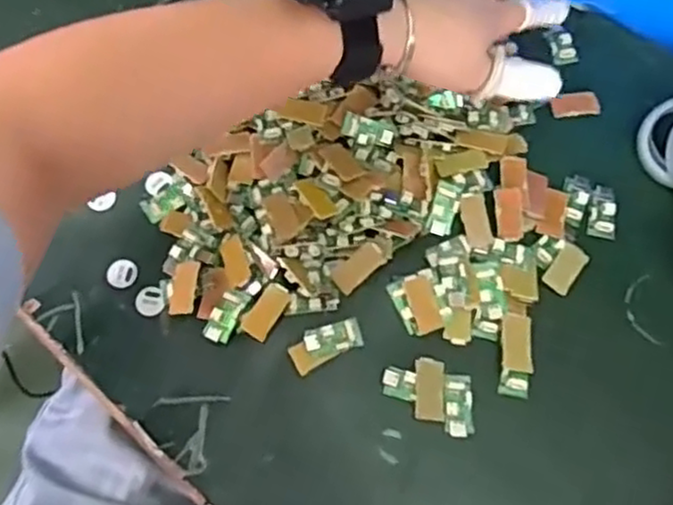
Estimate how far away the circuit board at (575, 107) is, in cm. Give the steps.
Edge pixels: (550, 108), (599, 103)
Real size ≈ 3.3 cm
Apparent size = √((599 - 550)² + (108 - 103)²) = 49 px
Focal length ≈ 700 px
Depth = focal length · real size / apparent size = 700 · 3.3 / 49 = 47.1 cm
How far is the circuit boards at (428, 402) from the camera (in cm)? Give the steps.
Edge pixels: (381, 379), (474, 425)
Real size ≈ 5.6 cm
Apparent size = √((474 - 381)² + (425 - 379)²) = 104 px
Depth = focal length · real size / apparent size = 700 · 5.6 / 104 = 37.7 cm
